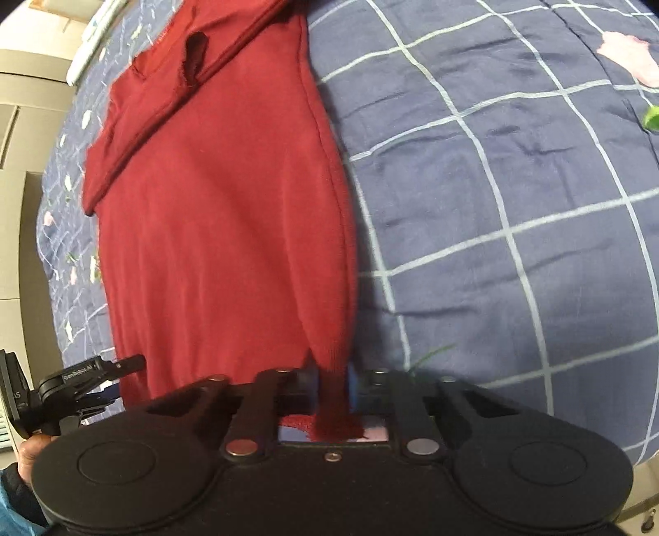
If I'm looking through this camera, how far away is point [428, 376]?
5.8in or so.

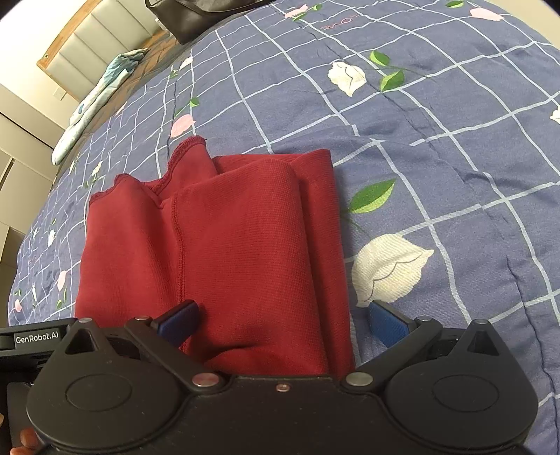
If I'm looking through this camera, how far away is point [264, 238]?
4.7in or so.

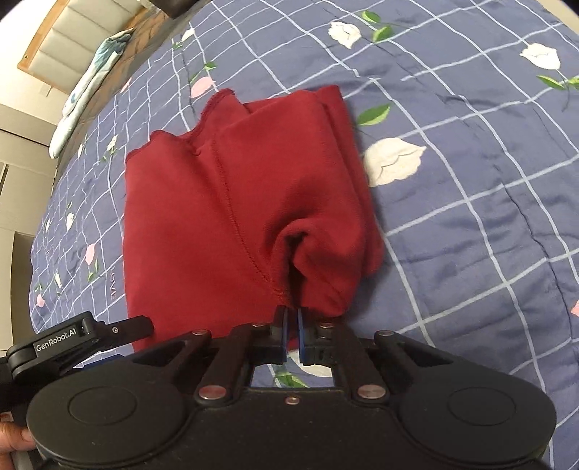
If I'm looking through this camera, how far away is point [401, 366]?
2.6in or so.

